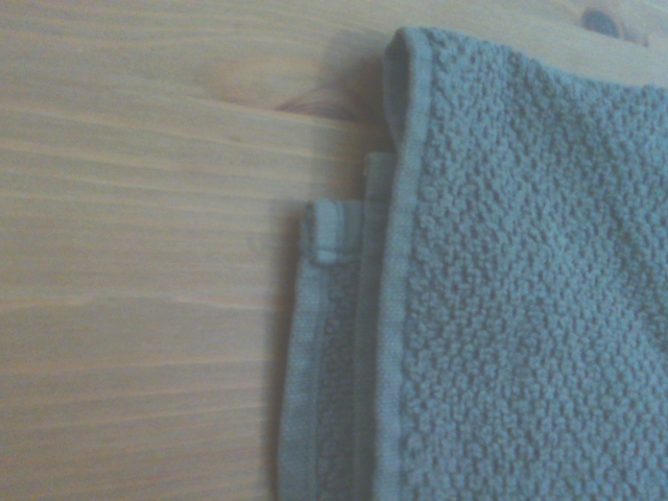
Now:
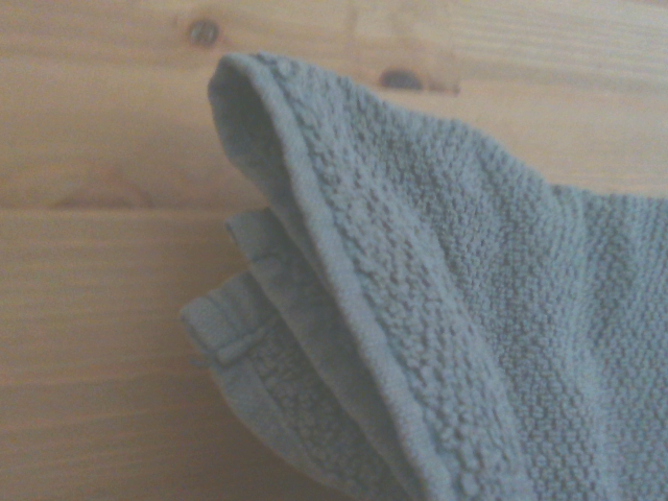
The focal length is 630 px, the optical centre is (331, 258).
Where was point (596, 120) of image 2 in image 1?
out of view
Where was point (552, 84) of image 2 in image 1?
out of view
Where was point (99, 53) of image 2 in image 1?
out of view
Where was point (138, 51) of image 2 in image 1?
out of view
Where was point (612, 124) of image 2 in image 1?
out of view
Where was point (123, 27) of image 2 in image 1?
out of view
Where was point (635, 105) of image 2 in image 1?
out of view
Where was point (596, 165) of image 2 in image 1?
out of view
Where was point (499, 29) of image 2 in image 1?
out of view
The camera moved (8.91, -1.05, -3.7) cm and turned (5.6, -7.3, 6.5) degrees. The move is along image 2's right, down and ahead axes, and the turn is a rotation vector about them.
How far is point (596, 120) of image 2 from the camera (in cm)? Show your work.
Same point in image 1: out of view, so can't triangulate
Estimated depth: about 29.4 cm
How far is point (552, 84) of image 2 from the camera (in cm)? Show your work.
Same point in image 1: out of view, so can't triangulate
Estimated depth: about 28.9 cm
